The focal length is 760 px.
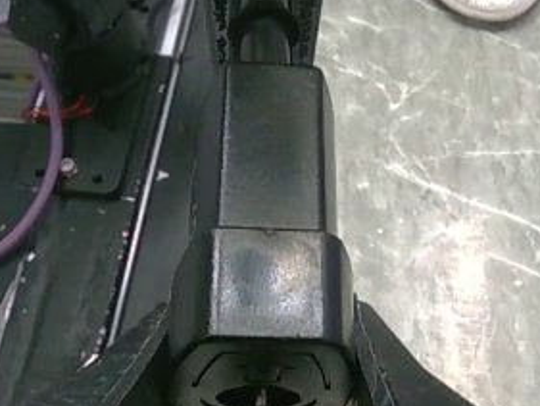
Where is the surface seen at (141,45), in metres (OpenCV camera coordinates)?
(-0.089, -0.109, 0.530)

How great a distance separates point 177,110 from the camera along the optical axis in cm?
53.8

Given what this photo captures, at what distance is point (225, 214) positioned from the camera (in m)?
0.111

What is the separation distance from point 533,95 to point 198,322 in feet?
1.513

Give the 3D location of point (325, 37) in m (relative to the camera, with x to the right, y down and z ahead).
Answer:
(0.040, -0.119, 0.550)

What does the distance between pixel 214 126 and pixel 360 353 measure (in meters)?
0.042

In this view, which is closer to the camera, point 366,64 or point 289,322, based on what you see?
point 289,322

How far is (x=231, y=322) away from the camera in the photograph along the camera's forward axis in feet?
0.339

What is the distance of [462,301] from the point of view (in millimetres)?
454

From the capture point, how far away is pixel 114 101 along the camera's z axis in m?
0.528

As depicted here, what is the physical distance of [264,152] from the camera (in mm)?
116

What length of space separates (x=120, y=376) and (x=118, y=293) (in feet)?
1.259

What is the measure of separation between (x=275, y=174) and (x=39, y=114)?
0.439 metres

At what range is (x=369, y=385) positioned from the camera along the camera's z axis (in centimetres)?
10.0

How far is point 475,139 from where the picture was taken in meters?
0.503

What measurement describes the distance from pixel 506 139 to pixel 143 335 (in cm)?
42.5

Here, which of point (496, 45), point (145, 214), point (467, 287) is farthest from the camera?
point (496, 45)

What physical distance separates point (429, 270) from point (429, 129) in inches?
4.00

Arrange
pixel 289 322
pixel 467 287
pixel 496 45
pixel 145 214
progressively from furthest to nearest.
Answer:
pixel 496 45, pixel 145 214, pixel 467 287, pixel 289 322

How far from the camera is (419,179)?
0.493m

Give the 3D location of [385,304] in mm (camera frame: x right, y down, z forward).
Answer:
(70, 62, 457)

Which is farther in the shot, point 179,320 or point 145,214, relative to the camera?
point 145,214

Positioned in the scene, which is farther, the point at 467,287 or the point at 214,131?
the point at 467,287
